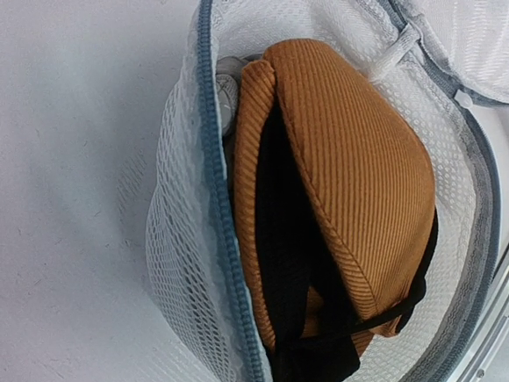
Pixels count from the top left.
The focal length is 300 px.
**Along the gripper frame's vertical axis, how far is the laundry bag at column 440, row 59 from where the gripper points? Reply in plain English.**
The gripper should go 100 mm up.

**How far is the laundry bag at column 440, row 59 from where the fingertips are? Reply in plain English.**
roughly 141 mm

